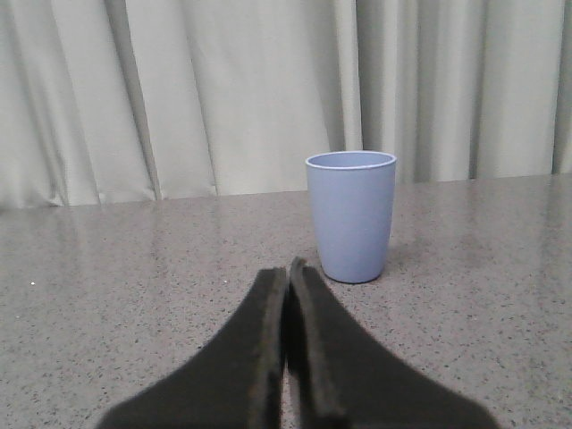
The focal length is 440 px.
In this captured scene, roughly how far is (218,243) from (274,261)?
8.6 cm

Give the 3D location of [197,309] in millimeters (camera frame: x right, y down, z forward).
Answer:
(-72, 93, 354)

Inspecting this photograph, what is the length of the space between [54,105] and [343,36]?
0.428m

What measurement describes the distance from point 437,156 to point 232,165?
328mm

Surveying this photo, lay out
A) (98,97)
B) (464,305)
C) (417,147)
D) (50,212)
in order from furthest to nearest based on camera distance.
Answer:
1. (417,147)
2. (50,212)
3. (98,97)
4. (464,305)

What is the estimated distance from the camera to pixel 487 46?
0.679 meters

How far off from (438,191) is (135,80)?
18.67 inches

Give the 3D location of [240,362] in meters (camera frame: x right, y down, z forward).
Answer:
(-0.008, 0.028, 0.073)

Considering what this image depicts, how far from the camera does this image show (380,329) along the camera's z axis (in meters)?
0.313

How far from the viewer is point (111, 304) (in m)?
0.373

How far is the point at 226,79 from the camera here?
2.107ft

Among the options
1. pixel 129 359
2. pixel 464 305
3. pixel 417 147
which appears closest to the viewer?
pixel 129 359

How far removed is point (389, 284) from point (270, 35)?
0.404 meters

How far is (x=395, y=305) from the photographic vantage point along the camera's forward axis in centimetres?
34.6

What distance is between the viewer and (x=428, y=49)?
0.673 meters

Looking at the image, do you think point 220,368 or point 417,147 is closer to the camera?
point 220,368

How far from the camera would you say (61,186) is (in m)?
0.686

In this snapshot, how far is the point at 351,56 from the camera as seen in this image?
64.1 cm

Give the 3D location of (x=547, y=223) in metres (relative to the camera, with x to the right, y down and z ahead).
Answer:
(0.295, 0.033, 0.501)

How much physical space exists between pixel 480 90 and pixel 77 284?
631mm

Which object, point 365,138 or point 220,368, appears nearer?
point 220,368

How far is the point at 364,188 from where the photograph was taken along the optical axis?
350 mm

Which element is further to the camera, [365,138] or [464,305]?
[365,138]
